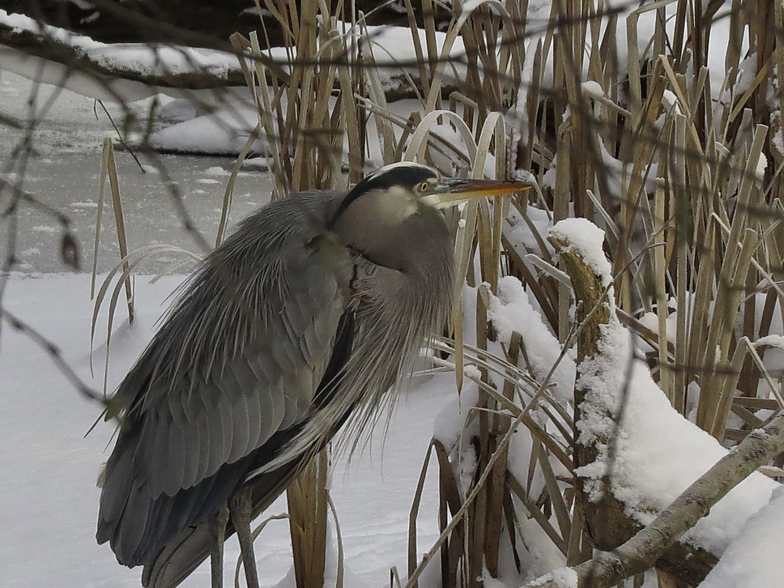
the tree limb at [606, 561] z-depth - 2.2 meters
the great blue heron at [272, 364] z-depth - 2.8 meters
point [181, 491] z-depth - 2.8 meters
